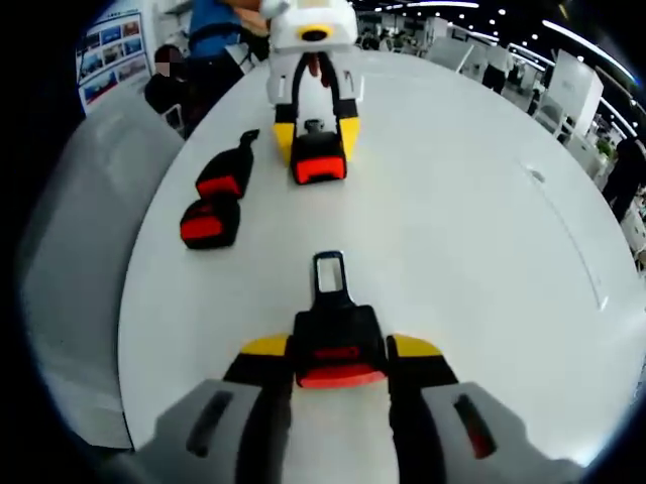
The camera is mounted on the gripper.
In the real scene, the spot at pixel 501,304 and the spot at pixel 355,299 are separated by 124 mm, point to point.
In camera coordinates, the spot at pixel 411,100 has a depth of 349 mm.
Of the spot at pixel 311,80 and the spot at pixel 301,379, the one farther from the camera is the spot at pixel 311,80.
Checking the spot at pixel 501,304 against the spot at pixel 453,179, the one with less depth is the spot at pixel 501,304.
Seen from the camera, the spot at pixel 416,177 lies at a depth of 206 mm.
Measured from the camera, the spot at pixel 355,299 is 141 mm away.
